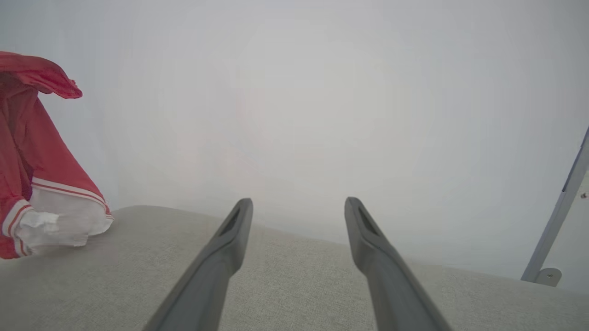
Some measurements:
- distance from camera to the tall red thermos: no tall red thermos in view
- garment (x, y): (41, 184)
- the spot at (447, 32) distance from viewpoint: 0.383m
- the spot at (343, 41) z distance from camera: 0.444m
